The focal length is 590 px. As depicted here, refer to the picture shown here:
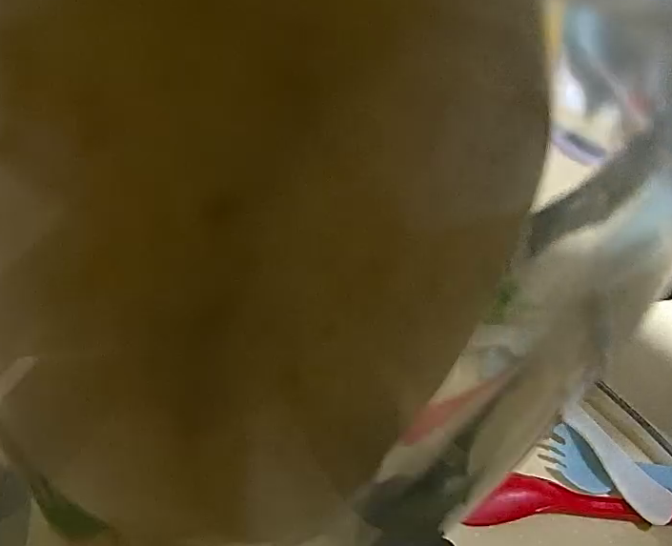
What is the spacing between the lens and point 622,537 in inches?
7.26

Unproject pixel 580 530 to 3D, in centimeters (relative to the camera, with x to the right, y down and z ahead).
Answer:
(9.1, 8.5, 18.2)

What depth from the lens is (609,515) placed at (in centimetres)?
18.9

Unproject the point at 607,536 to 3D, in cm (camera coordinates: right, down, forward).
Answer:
(10.5, 8.9, 18.3)

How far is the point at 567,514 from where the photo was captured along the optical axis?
0.612ft

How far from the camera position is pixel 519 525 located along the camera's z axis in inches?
6.98

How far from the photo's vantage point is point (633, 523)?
7.52 inches

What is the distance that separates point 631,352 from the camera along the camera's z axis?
0.921 ft

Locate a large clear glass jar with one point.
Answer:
(186, 213)

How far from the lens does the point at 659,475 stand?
0.210 meters

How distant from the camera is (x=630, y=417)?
0.782 ft
